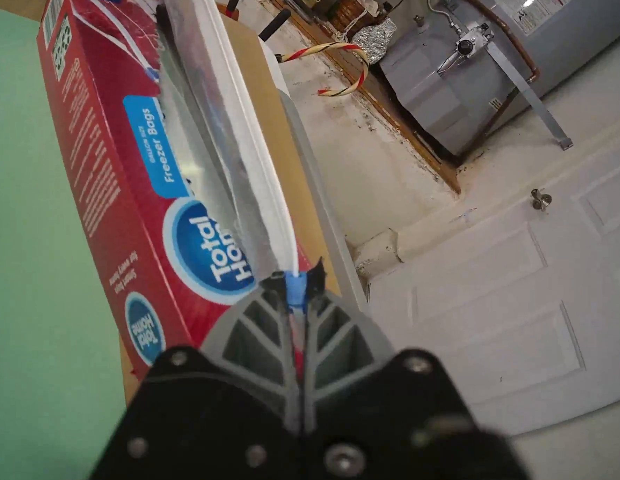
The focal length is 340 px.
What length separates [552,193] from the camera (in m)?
1.15

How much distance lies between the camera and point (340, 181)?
1.54m

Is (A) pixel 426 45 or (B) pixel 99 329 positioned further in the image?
(A) pixel 426 45

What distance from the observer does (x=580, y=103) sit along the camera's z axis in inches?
47.46

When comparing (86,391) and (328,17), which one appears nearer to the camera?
(86,391)

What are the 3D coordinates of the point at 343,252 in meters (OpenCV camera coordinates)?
(0.032, 0.012, 0.322)

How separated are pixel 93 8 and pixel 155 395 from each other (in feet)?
0.67

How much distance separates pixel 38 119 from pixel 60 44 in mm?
45

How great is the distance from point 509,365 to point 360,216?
92.2 cm

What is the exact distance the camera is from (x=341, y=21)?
1.35 meters

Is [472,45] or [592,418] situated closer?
[592,418]

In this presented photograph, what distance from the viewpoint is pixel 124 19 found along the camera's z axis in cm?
16.6

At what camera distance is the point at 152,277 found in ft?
0.44

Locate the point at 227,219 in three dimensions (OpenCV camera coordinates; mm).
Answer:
(-37, -9, 153)

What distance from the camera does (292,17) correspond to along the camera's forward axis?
111.5 centimetres

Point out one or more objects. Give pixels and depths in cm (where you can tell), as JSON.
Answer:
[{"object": "small blue zipper", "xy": [295, 290], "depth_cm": 11.7}, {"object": "band", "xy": [240, 90]}]

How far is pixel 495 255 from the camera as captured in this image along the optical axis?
1.21 metres

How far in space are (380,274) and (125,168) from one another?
1619 mm
